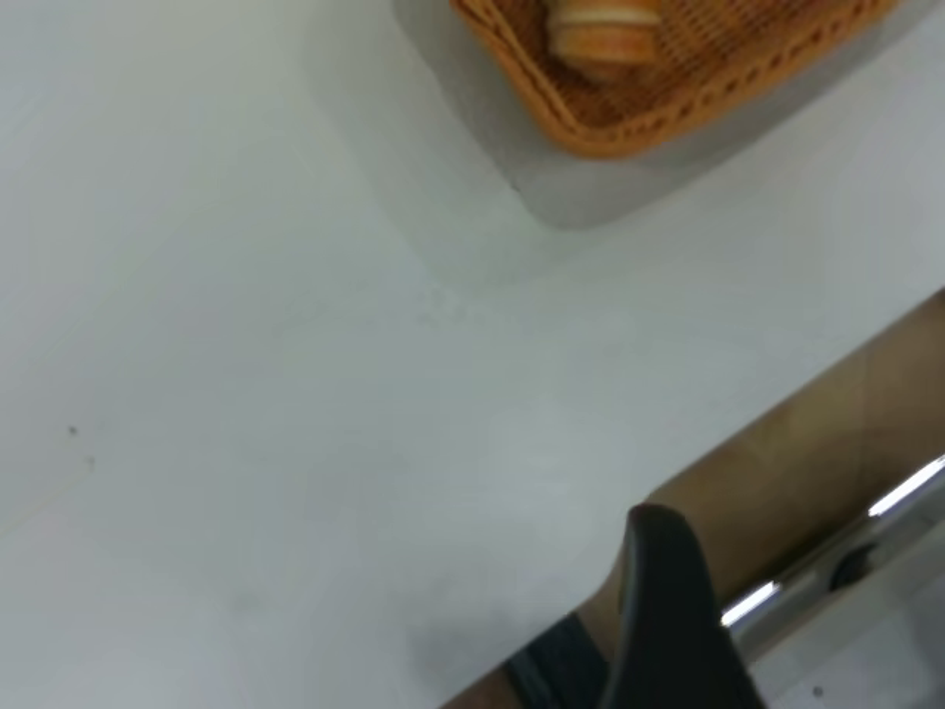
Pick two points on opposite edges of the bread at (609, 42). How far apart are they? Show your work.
Actual size ≈ 5.5 cm
Endpoints: (548, 42), (654, 42)
Size in the image = 654 − 548 = 106 px
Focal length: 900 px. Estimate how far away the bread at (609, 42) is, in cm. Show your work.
Distance = focal length × actual size / size in the image = 900 × 5.5 / 106 = 46.7 cm
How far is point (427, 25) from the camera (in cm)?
52.6
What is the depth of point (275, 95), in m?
0.519
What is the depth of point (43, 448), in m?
0.478
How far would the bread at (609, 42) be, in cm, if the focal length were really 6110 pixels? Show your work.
Distance = focal length × actual size / size in the image = 6110 × 5.5 / 106 = 317.0 cm
